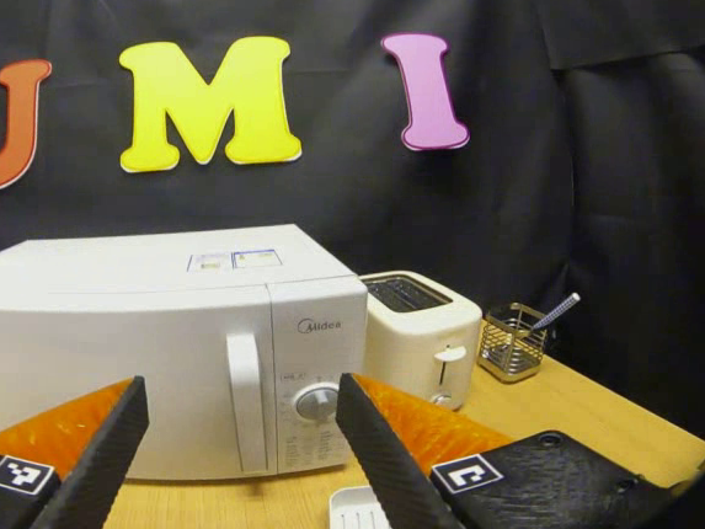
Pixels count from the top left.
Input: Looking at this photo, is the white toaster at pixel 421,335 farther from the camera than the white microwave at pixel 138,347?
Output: yes
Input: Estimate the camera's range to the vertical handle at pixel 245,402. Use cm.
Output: Somewhere near 24.1 cm.
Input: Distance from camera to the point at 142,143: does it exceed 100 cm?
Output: no
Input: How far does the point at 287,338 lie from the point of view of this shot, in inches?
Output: Depth: 10.1 in.
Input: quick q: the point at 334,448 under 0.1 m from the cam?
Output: no
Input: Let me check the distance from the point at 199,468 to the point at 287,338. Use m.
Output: 0.164 m or so.
